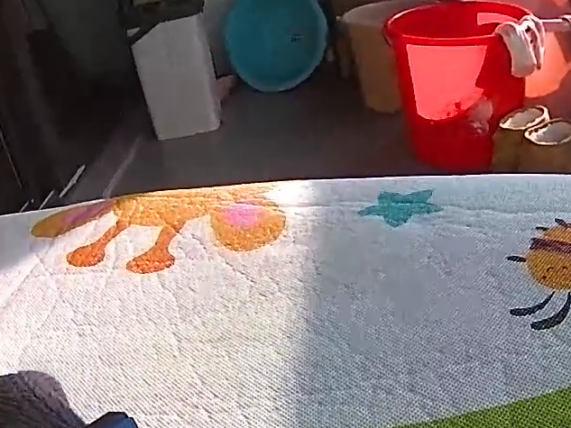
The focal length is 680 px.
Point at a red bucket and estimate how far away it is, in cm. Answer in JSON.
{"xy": [453, 64], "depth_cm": 133.4}
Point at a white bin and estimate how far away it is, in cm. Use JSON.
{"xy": [172, 52], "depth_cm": 172.8}
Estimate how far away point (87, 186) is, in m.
1.625
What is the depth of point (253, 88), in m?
2.067
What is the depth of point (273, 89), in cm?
205.3
